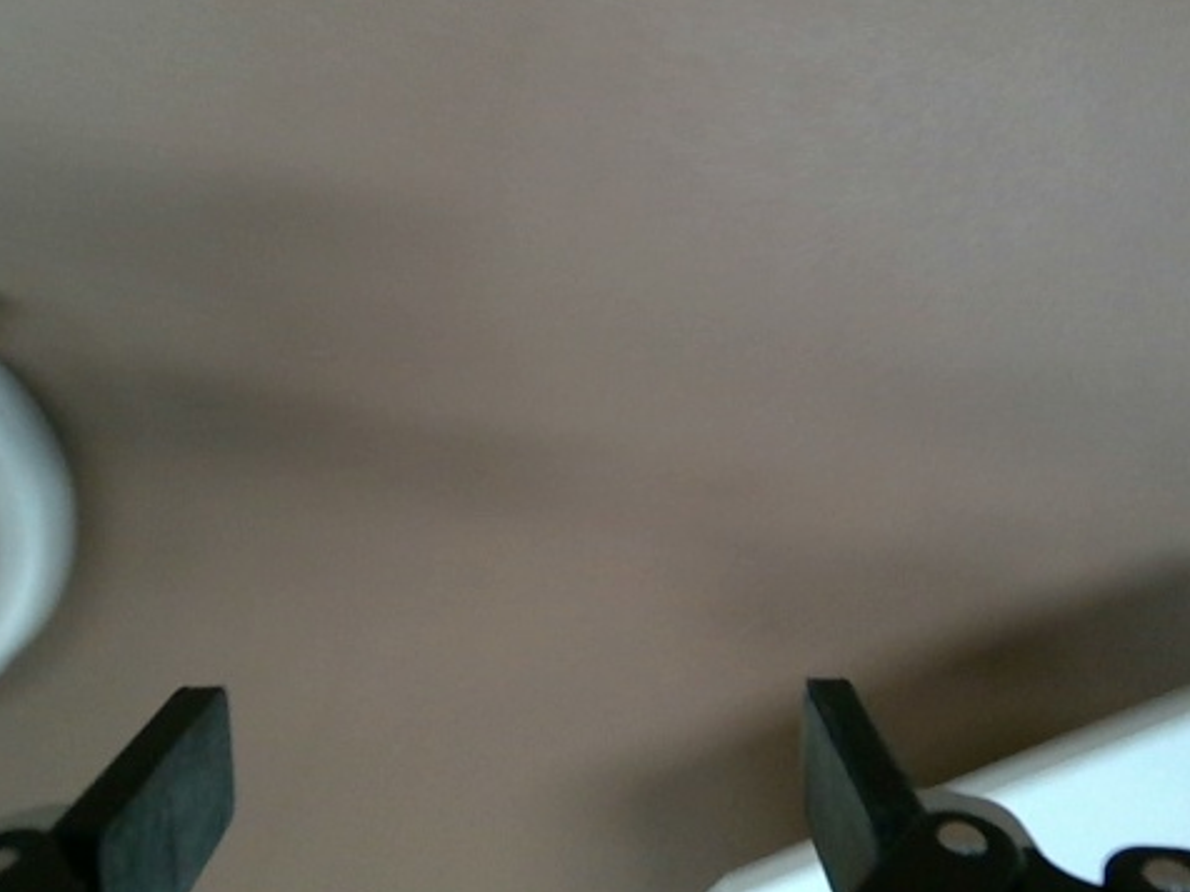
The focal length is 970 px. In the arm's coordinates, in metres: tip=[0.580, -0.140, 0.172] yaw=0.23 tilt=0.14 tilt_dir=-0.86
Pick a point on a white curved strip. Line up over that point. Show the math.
White curved strip: pixel (6, 503)
Spot straight below the gripper: (520, 400)
Error right in the image ≈ -0.180 m
Error up in the image ≈ -0.027 m
Image right, in the arm's axes = (cos(yaw), sin(yaw)) = (cos(0.23), sin(0.23)) = (0.974, 0.228)
Image up, in the arm's axes = (-sin(yaw), cos(yaw)) = (-0.228, 0.974)
Move = error right × image right + error up × image up = -0.180 × (0.974, 0.228) + (-0.027) × (-0.228, 0.974) = (-0.169, -0.067) m
New position = tip + move = (0.580, -0.140) + (-0.169, -0.067) = (0.411, -0.207) m
Distance to move = √((-0.169)² + (-0.067)²) = 0.182 m
Lined up before moving (within 0.02 m)? 0.182 ≥ 0.02, so no
